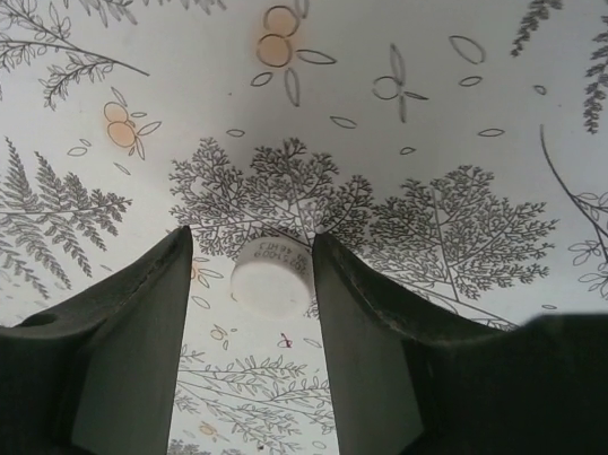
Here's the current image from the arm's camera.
Tell the distance of the fingers tips to the small white round plastic cap @ (271, 277). (Unit: meters) Answer in a sentence.
The straight-line distance between the gripper tips and the small white round plastic cap @ (271, 277) is 0.014m.
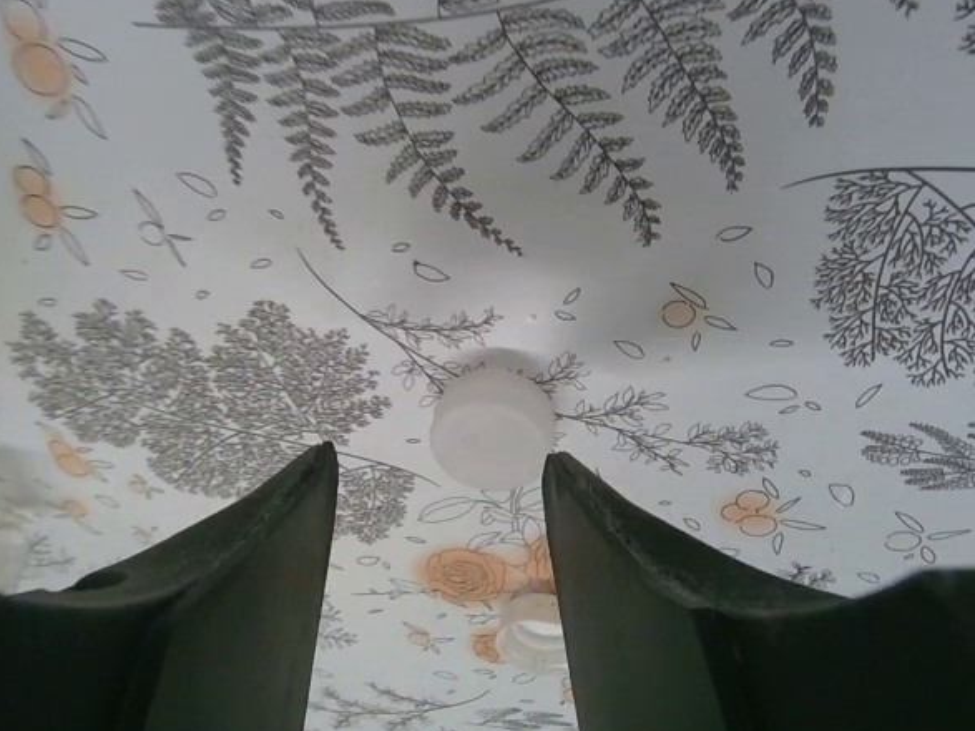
Tell the distance of the fingers tips to the plain white cap @ (490, 426). (Unit: meters) Answer in a sentence.
The straight-line distance between the gripper tips and the plain white cap @ (490, 426) is 0.021m.
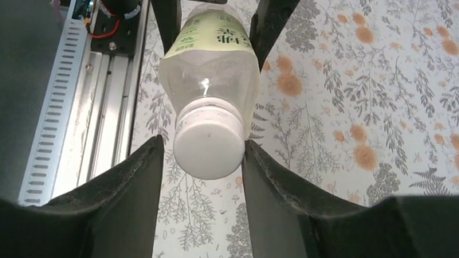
Tell the distance of the fingers tips to the round white plastic screw cap @ (205, 142). (Unit: meters) Answer in a sentence.
The straight-line distance between the gripper tips and the round white plastic screw cap @ (205, 142) is 0.019m.
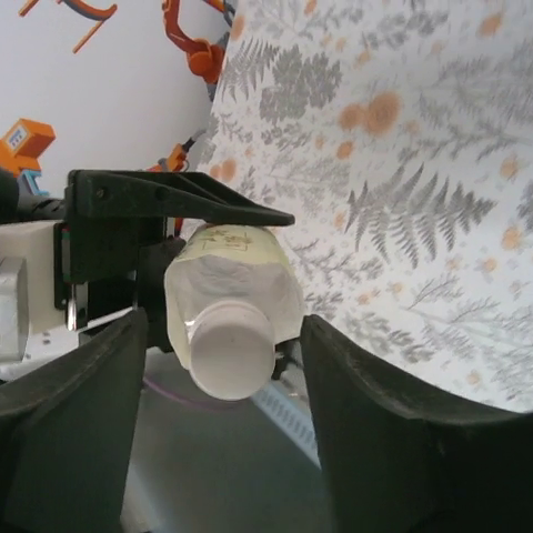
Tell the distance of the fingers tips to the white cap. (Unit: meters) Answer in a sentence.
The straight-line distance between the gripper tips and the white cap is 0.012m.
